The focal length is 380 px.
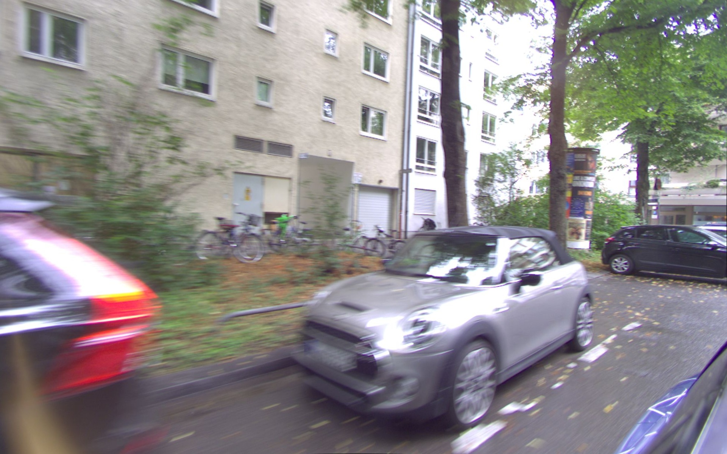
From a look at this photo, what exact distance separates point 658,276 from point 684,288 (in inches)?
77.1

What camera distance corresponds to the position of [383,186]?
741 inches

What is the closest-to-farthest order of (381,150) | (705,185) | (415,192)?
(381,150), (415,192), (705,185)

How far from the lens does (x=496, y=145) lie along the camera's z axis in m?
25.6

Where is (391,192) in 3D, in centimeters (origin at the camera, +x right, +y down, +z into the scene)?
(173, -154, 1972)

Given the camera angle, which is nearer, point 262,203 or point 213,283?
point 213,283

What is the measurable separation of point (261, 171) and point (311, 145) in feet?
8.45

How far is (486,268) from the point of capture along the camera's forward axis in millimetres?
5184

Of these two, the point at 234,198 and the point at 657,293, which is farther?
the point at 234,198

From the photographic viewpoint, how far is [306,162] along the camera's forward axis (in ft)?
61.6

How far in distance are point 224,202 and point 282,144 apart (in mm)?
3252

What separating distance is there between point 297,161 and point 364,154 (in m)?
3.43

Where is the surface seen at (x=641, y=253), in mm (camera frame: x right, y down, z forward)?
(8024, 841, 10641)

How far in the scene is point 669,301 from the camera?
7.08 metres

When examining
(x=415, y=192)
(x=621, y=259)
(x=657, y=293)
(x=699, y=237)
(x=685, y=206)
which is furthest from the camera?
(x=685, y=206)

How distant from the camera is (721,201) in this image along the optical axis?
26.4 meters

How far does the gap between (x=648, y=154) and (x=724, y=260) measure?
42.6 ft

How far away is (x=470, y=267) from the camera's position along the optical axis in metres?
4.75

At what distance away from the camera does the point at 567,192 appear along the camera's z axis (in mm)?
14590

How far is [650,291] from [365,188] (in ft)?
40.4

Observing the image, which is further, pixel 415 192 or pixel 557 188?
pixel 415 192

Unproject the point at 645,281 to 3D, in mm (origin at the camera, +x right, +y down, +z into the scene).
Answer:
(7103, 1408, 9305)

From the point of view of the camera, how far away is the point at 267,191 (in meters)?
14.6
